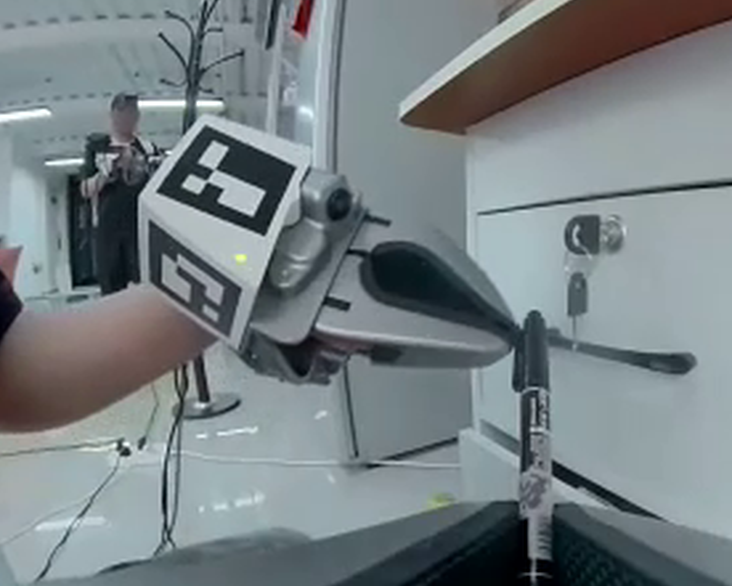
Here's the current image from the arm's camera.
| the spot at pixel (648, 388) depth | 16.8 cm |
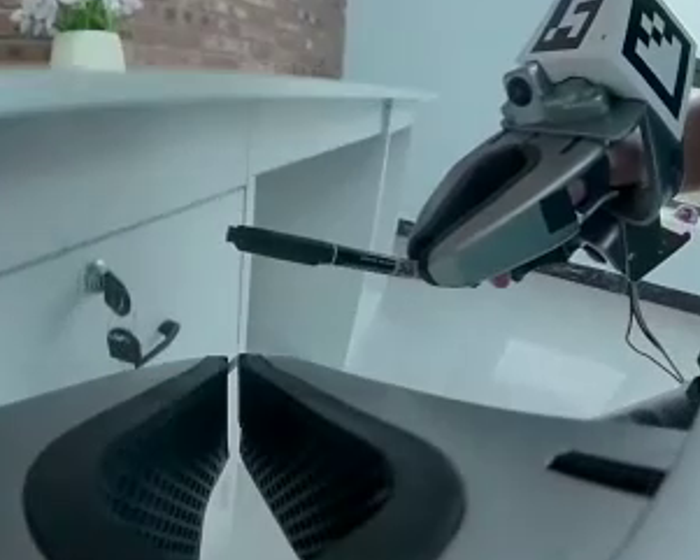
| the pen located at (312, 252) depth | 16.0 cm |
